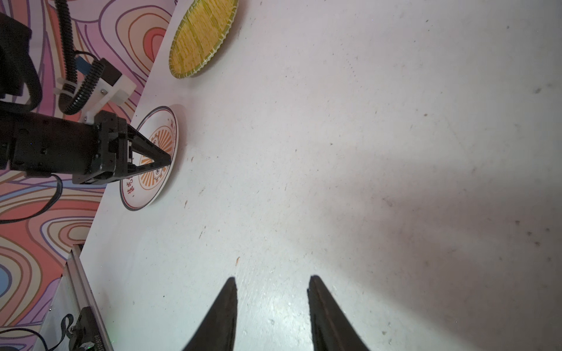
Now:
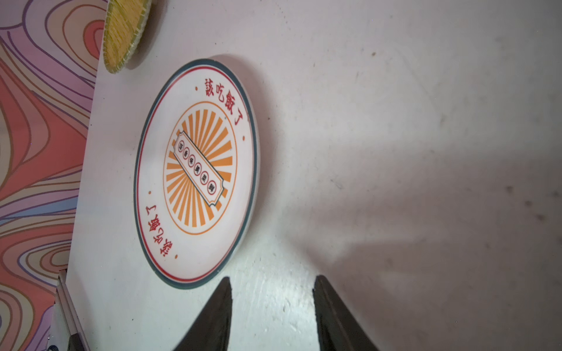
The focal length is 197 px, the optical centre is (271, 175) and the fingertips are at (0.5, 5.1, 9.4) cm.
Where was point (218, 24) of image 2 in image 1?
[290, 62]
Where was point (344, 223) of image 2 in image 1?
[391, 231]
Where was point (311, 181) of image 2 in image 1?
[365, 197]
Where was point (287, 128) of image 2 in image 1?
[347, 154]
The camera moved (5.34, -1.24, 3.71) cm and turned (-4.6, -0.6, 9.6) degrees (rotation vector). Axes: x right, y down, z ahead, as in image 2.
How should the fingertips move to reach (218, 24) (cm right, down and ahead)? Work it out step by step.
Match in image 1: (290, 62)
Lens distortion: small
Corrected for the turn = (290, 62) rotated by (4.6, 0.6, -9.6) degrees = (272, 38)
Disparity in x = 272 − 218 = 54 px
Pixels from centre = 272 − 271 = 1 px
Depth = (focal length × move right − pixels from centre × move ahead) ÷ disparity = (197 × 5.34 − 1 × 3.71) ÷ 54 = (1051.98 − 3.71) ÷ 54 = 1048.27 ÷ 54 = 19.4 cm
Right of the camera ≈ -5.2 cm
Down from the camera ≈ -13.9 cm
From the fingertips = (right, down, depth) − fingertips = (-5.2, -13.9, 19.4) − (0.5, 5.1, 9.4) = (-5.7, -19.0, 10.0) cm
Is that point where the fingertips would close? no
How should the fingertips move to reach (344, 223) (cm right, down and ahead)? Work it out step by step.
Match in image 1: (391, 231)
Lens distortion: small
Corrected for the turn = (391, 231) rotated by (4.6, 0.6, -9.6) degrees = (398, 194)
Disparity in x = 398 − 344 = 54 px
Pixels from centre = 398 − 271 = 127 px
Depth = (focal length × move right − pixels from centre × move ahead) ÷ disparity = (197 × 5.34 − 127 × 3.71) ÷ 54 = (1051.98 − 471.17) ÷ 54 = 580.81 ÷ 54 = 10.8 cm
Right of the camera ≈ 4.0 cm
Down from the camera ≈ 2.4 cm
From the fingertips = (right, down, depth) − fingertips = (4.0, 2.4, 10.8) − (0.5, 5.1, 9.4) = (3.5, -2.7, 1.4) cm
Is that point where the fingertips would close? no
